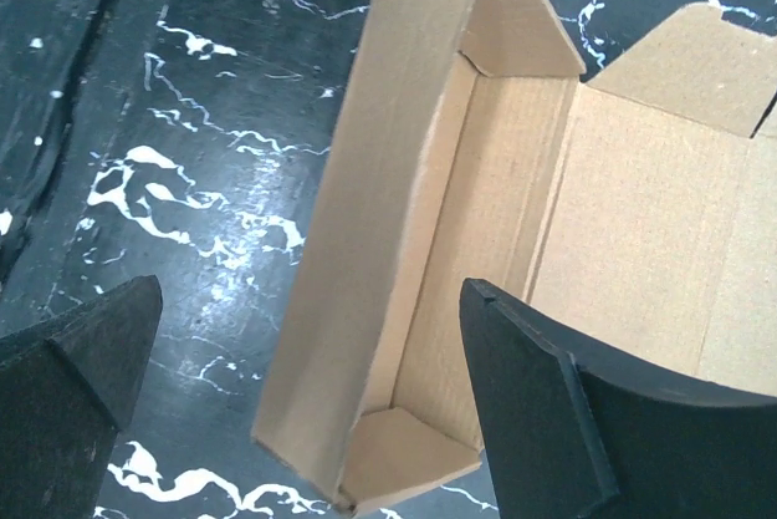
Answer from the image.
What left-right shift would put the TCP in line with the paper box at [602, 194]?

140 mm right

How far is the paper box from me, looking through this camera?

Roughly 261 mm

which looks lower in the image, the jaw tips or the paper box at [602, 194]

The jaw tips

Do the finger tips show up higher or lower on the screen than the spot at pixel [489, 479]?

Higher

